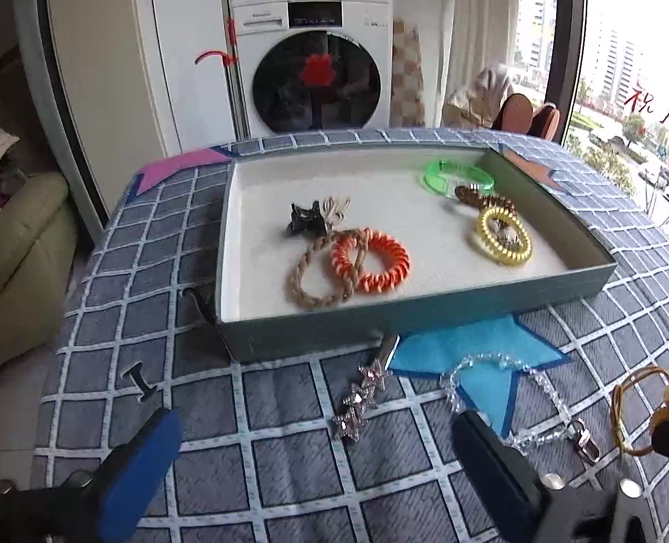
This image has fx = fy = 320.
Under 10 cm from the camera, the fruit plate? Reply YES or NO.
I don't see the fruit plate anywhere in the frame.
